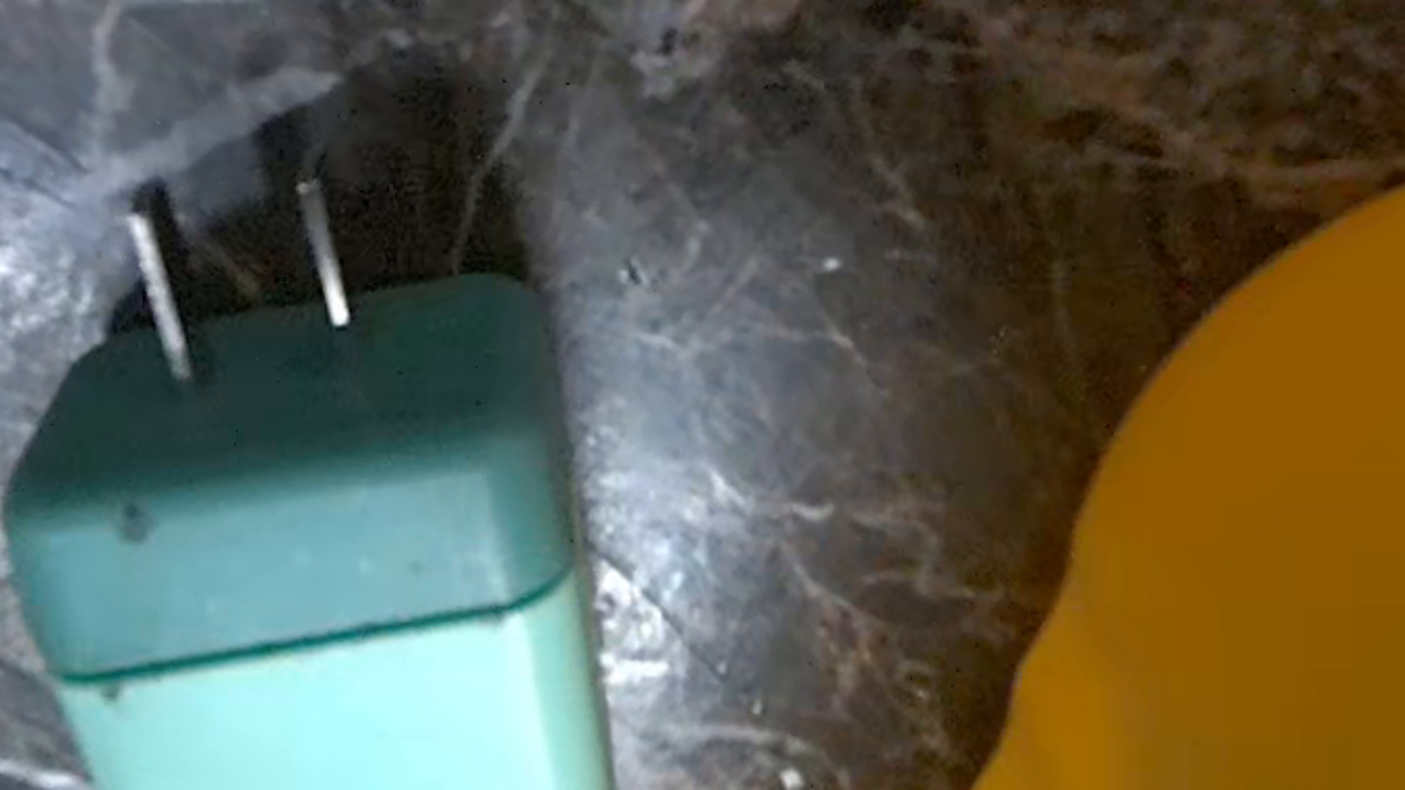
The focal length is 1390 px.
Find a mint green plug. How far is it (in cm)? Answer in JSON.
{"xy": [286, 530], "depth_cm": 9.6}
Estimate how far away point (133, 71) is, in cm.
11.4
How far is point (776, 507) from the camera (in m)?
0.131
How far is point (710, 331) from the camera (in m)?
0.124
